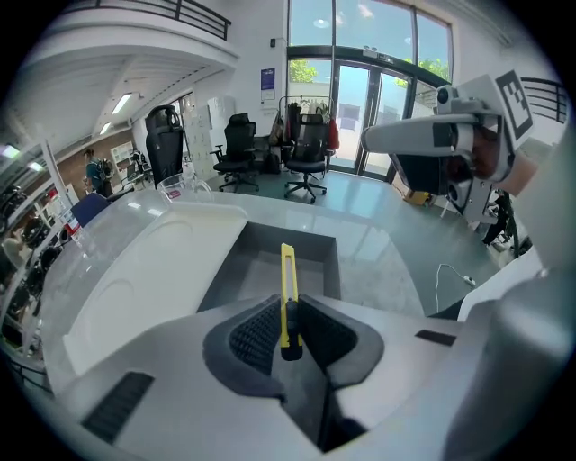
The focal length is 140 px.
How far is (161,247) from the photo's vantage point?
0.396 ft

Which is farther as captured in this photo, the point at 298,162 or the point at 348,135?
the point at 348,135

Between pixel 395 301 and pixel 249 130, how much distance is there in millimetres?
2422

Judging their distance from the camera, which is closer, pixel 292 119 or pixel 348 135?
pixel 292 119

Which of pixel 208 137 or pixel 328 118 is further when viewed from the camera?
pixel 208 137

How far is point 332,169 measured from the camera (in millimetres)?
2978

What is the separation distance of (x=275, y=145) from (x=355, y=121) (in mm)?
1776

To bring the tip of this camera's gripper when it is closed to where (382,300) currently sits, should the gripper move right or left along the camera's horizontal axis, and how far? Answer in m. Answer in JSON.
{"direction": "right", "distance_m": 0.129}

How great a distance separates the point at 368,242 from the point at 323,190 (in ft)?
6.479

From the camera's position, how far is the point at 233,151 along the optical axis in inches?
79.10

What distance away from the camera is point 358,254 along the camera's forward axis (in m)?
0.226

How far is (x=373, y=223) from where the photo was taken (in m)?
0.299

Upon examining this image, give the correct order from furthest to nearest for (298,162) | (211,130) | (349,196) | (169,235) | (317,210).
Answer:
1. (211,130)
2. (349,196)
3. (298,162)
4. (317,210)
5. (169,235)

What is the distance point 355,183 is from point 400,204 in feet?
3.198

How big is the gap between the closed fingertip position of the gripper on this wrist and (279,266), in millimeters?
87

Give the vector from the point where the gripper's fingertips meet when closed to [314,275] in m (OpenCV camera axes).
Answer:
(0.031, 0.012, 0.077)

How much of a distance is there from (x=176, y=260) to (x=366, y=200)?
7.893 ft

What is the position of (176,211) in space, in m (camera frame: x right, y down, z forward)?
(-0.170, -0.029, 0.174)

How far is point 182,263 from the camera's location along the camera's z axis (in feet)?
0.362

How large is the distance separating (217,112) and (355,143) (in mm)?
3050

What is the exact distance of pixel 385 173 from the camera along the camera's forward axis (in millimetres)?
2669

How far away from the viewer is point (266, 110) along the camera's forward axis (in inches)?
89.66

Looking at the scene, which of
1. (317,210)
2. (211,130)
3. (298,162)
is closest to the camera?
(317,210)

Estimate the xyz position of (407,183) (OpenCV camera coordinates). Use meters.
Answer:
(0.148, -0.058, 0.132)

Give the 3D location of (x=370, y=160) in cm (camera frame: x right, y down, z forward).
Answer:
(187.9, -158.3, 261.6)

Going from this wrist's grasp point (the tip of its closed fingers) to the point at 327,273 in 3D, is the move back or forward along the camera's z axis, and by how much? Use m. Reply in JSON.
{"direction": "forward", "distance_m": 0.063}

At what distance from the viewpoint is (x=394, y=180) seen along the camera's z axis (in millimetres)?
2526
